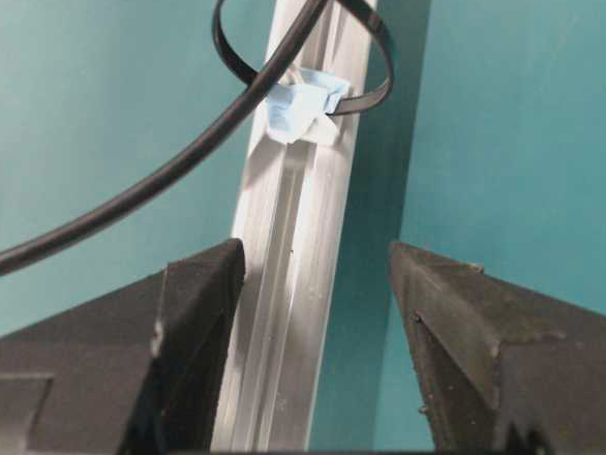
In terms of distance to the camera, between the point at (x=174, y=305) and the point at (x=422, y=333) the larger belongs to the point at (x=422, y=333).
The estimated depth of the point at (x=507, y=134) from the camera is 0.223 m.
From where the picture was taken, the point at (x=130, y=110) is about 0.216 m away.
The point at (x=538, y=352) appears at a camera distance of 0.080 m.
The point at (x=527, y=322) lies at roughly 0.089 m from the camera.
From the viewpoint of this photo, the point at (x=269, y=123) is 0.185 m away.
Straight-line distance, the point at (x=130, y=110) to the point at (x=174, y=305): 0.134 m.
